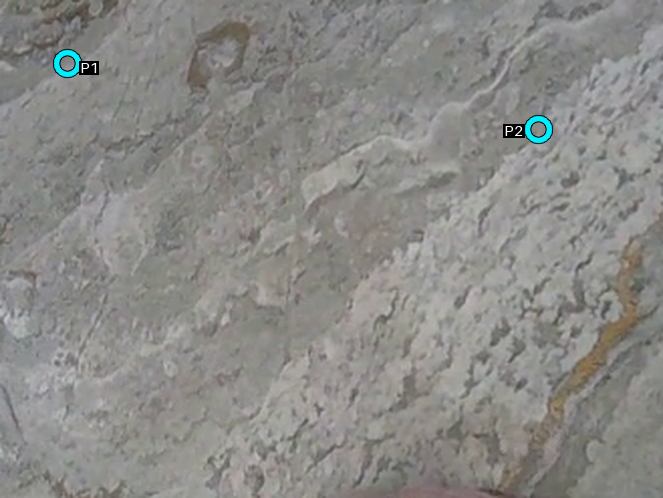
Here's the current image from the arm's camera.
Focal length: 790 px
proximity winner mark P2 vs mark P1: mark P2
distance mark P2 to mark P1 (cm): 10.3
